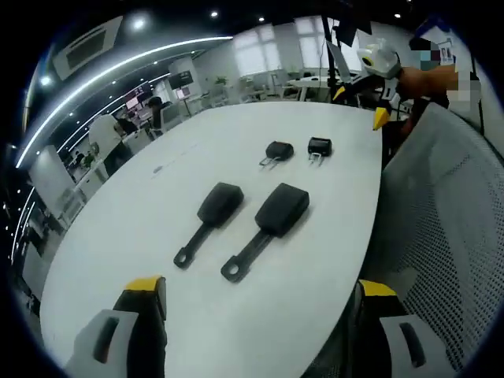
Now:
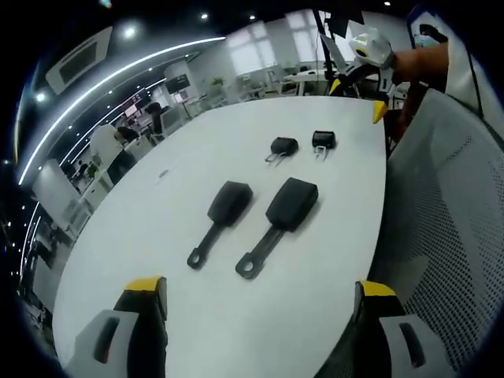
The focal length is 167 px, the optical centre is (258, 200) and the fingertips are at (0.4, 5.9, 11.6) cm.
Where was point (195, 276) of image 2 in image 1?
[181, 275]
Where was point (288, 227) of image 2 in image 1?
[277, 233]
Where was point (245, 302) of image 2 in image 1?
[228, 304]
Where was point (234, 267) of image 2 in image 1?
[219, 269]
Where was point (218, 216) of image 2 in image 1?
[207, 216]
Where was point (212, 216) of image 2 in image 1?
[201, 217]
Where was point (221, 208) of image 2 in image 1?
[211, 209]
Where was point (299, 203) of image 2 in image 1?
[289, 210]
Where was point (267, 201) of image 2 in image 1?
[257, 205]
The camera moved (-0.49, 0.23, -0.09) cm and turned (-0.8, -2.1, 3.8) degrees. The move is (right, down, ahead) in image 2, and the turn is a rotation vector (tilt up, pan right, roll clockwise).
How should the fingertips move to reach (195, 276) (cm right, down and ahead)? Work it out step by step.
In image 1: (181, 275)
Lens distortion: too large to triangulate
Estimated depth ~ 20.2 cm
Right of the camera ~ -8.7 cm
Down from the camera ~ 10.5 cm
From the fingertips = (right, down, depth) - fingertips = (-8.7, 10.5, 20.2) - (0.4, 5.9, 11.6) = (-9.1, 4.6, 8.6) cm
If I closed now, would that point be between the fingertips? no
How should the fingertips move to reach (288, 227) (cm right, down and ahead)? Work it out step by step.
In image 1: (277, 233)
Lens distortion: small
Corrected for the turn = (277, 233) rotated by (0.8, 2.1, -3.8) degrees = (285, 229)
Shift in x = 285 - 288 = -3 px, too small to triangulate
Estimated depth ~ 21.3 cm
Right of the camera ~ 3.9 cm
Down from the camera ~ 3.6 cm
From the fingertips = (right, down, depth) - fingertips = (3.9, 3.6, 21.3) - (0.4, 5.9, 11.6) = (3.5, -2.3, 9.7) cm
If I closed now, would that point be between the fingertips? no
